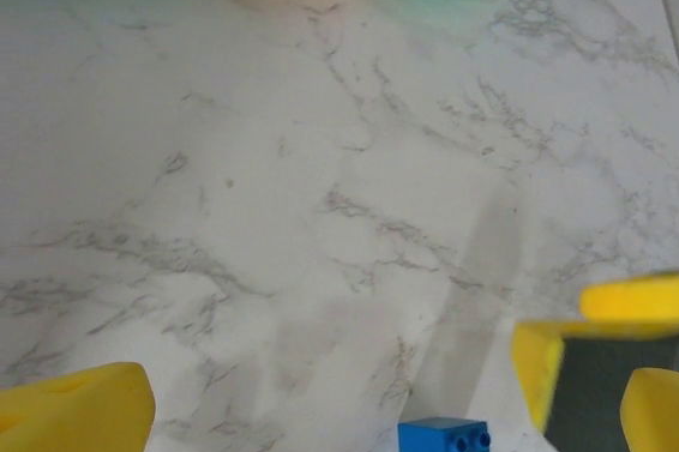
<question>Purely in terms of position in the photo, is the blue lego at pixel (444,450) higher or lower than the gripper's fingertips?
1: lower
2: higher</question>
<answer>1: lower</answer>
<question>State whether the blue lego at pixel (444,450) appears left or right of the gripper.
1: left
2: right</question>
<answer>2: right</answer>
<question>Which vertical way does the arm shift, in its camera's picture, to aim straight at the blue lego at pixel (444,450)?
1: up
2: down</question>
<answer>2: down</answer>
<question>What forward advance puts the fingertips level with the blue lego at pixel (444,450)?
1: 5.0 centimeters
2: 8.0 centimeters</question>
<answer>2: 8.0 centimeters</answer>
